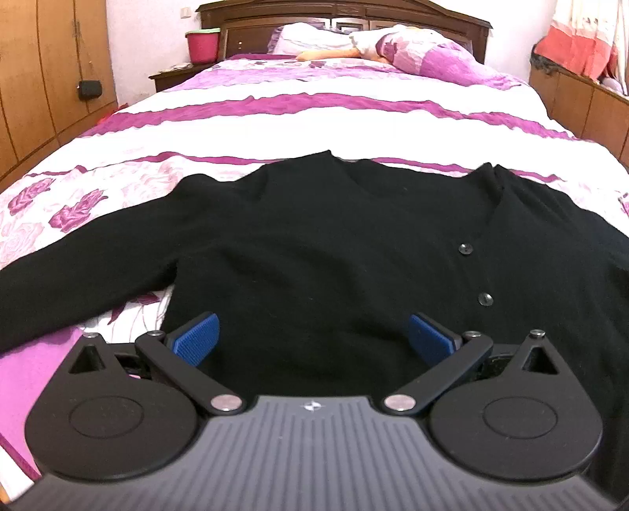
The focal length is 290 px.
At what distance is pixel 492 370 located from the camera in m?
0.08

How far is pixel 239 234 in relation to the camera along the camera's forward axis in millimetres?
225

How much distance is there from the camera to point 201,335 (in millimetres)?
111

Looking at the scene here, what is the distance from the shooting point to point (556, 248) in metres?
0.21

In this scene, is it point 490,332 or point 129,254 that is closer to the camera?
point 490,332

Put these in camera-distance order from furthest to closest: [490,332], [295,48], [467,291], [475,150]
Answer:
[295,48] → [475,150] → [467,291] → [490,332]

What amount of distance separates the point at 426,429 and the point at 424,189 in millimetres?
276

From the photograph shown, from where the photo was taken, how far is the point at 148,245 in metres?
0.21

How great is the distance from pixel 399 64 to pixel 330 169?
1.03 m

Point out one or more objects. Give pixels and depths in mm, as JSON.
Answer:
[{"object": "floral bedspread", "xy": [274, 125], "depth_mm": 433}, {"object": "buttons", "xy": [465, 249], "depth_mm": 216}, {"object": "black cardigan", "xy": [315, 243], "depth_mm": 216}]

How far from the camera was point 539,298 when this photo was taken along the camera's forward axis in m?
0.17

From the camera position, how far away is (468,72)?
80.8cm

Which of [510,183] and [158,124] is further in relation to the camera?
[158,124]

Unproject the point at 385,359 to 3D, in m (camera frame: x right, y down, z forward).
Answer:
(0.040, 0.063, 0.153)

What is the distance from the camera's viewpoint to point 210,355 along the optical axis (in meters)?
0.15

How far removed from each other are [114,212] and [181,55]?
2.25 metres

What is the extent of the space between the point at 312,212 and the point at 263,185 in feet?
0.23

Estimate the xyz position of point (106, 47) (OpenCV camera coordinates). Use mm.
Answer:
(-1744, -1675, 1558)
